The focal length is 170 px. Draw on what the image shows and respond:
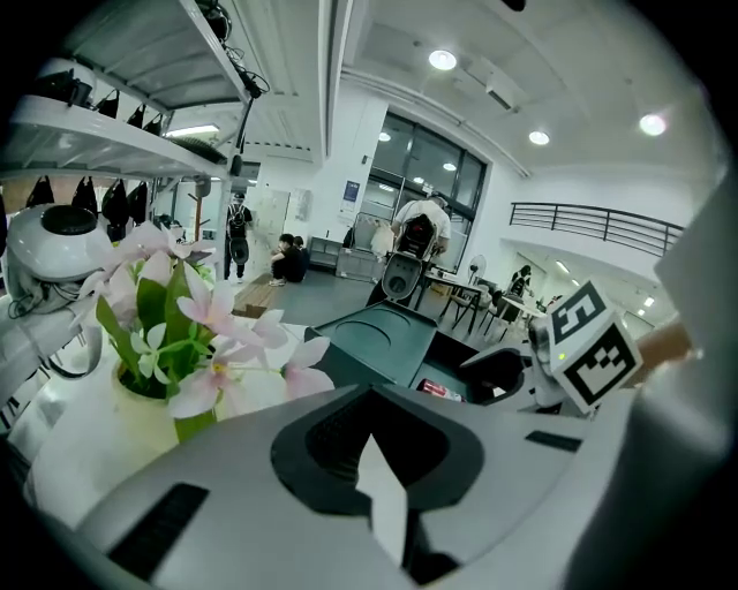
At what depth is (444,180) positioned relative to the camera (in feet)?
13.691

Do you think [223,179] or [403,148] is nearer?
[223,179]

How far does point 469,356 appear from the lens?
1.056 feet

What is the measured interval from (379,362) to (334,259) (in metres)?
3.991

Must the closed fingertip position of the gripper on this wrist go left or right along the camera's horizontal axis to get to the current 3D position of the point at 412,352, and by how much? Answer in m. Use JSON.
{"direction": "right", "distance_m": 0.058}

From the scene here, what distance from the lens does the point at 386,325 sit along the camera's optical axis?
30.8cm

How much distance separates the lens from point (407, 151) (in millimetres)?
3729

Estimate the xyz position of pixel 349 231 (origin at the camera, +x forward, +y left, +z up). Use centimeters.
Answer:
(384.3, 41.7, 153.1)

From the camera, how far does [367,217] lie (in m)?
3.911

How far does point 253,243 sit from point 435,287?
4662 millimetres

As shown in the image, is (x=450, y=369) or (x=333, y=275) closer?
(x=450, y=369)

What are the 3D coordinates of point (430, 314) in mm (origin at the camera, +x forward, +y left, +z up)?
(2953, -1097, -290)

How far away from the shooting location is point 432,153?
12.635ft

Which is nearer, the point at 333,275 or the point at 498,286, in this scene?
the point at 333,275

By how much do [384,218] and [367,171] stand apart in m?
1.216

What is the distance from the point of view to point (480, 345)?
2244mm

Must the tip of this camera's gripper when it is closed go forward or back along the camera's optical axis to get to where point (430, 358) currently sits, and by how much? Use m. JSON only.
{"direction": "forward", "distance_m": 0.242}

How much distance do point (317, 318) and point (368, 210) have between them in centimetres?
324.6

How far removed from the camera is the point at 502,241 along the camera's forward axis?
15.534 ft

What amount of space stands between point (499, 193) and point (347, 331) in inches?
258.63

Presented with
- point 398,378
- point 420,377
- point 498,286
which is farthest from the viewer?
point 498,286

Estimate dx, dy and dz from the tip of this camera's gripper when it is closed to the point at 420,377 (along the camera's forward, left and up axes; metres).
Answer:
(0.185, -0.087, -0.093)

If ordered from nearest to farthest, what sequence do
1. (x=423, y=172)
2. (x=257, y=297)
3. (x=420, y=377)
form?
(x=420, y=377) → (x=257, y=297) → (x=423, y=172)

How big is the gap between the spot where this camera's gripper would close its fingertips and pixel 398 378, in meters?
0.093

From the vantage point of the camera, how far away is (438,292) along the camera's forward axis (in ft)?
15.155

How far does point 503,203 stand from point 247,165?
724.0 cm

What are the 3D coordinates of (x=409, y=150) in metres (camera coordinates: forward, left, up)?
(3.719, -1.098, 3.881)
